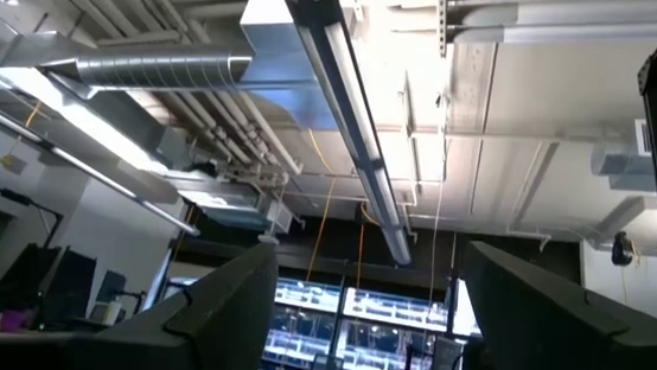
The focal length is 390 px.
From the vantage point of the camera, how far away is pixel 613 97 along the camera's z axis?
2.464 metres

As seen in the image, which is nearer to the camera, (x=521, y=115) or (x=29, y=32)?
(x=521, y=115)

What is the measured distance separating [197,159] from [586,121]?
12.288 ft

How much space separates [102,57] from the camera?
2.811 meters

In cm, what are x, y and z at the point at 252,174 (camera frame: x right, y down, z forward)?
(-89.3, -11.6, 455.6)

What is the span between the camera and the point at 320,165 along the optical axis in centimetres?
424.3

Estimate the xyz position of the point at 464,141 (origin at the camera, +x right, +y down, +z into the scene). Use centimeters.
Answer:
(115.1, -36.6, 321.8)

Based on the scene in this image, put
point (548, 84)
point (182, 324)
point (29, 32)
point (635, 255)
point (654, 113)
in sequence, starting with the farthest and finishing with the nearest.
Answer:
point (635, 255), point (29, 32), point (548, 84), point (654, 113), point (182, 324)

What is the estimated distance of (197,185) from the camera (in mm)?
4841

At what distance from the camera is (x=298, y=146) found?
401.7 cm

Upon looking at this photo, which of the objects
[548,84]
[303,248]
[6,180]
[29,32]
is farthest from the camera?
[303,248]

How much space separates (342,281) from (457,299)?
1.405 meters

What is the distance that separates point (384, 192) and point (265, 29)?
1.487 m

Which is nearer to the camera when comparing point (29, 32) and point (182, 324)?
point (182, 324)

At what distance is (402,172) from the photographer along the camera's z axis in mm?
3867

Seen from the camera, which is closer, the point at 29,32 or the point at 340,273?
the point at 29,32

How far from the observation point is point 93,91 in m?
3.254

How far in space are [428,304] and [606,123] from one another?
2.669 m

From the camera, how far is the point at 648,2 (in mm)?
1653

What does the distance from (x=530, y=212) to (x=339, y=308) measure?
245.4 cm

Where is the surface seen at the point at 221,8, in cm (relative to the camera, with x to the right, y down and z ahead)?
(-73.0, -120.1, 266.5)

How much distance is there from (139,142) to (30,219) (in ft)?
5.663

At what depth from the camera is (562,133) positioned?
9.383 feet
